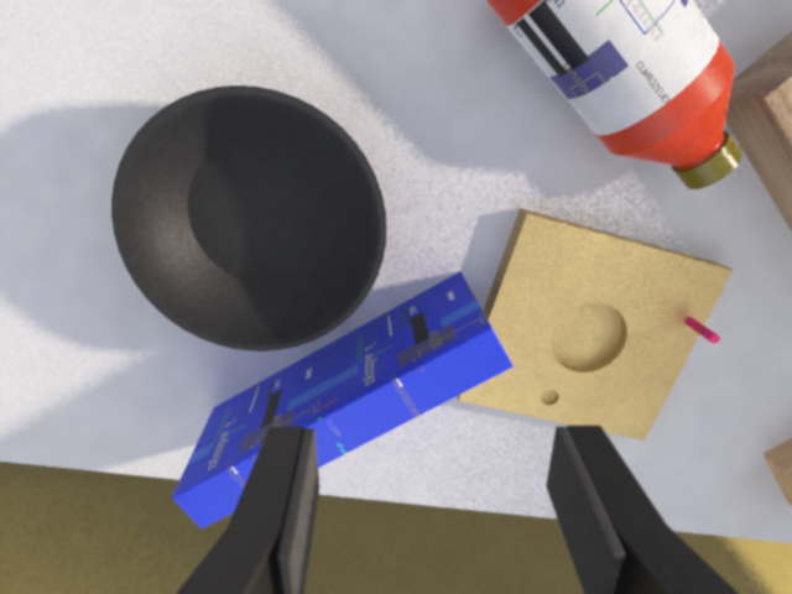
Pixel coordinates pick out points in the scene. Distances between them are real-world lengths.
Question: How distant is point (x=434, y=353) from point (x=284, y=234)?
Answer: approximately 0.118 m

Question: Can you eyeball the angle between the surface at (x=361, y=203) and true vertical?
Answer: approximately 38°

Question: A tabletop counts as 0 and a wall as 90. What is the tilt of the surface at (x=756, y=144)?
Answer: approximately 90°

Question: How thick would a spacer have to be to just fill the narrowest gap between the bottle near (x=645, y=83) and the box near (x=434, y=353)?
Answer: approximately 0.103 m

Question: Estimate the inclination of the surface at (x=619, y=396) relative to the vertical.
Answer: approximately 90°

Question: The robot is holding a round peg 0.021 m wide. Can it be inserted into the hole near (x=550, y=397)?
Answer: nope

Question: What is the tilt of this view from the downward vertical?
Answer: approximately 21°

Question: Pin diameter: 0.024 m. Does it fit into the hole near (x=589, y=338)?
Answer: yep

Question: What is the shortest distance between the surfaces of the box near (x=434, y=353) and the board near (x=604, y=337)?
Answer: approximately 0.005 m

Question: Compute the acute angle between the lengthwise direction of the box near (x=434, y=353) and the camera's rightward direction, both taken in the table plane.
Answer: approximately 30°

